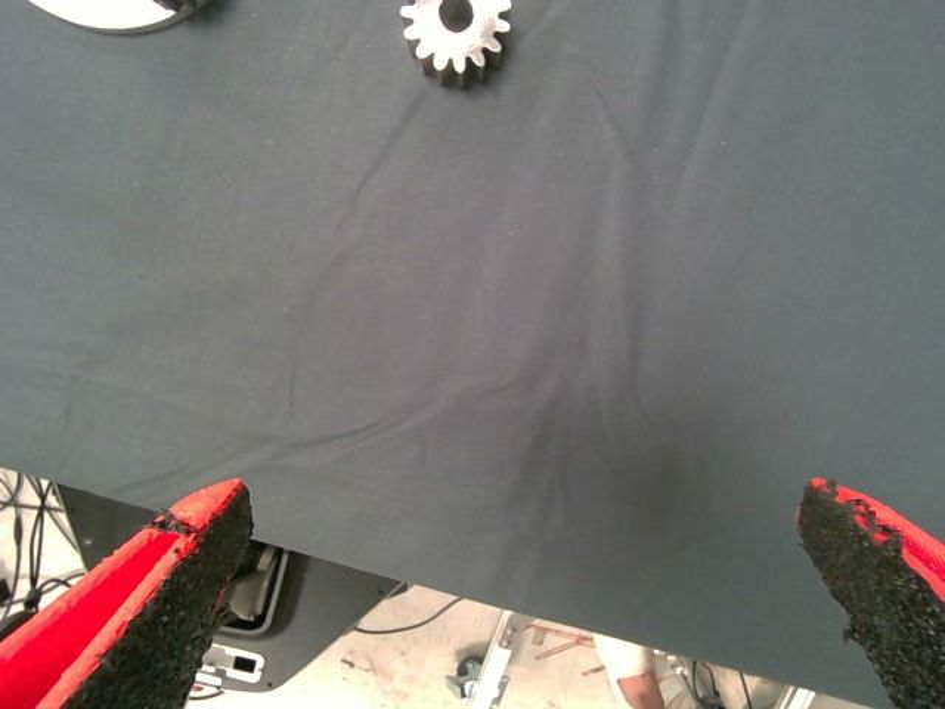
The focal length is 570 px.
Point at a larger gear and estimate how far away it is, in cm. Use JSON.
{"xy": [455, 34], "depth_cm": 26.5}
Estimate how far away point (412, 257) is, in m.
0.315
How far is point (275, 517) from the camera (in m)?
0.344
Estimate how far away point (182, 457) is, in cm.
33.4
